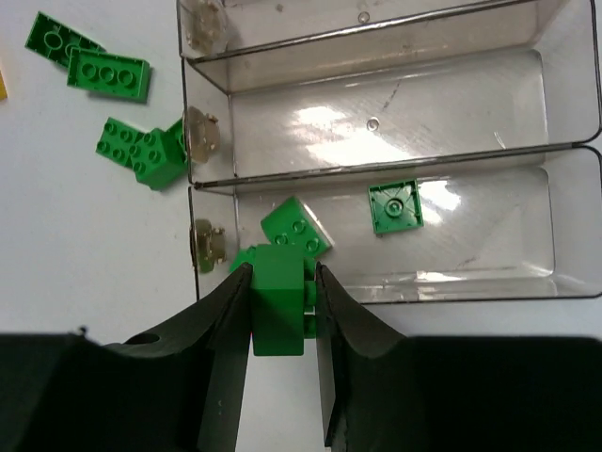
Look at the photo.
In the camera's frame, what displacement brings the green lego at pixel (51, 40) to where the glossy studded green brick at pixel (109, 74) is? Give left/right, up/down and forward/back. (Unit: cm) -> right: 4.8, down: 2.9, forward: 0.1
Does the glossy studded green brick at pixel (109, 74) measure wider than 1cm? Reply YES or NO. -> YES.
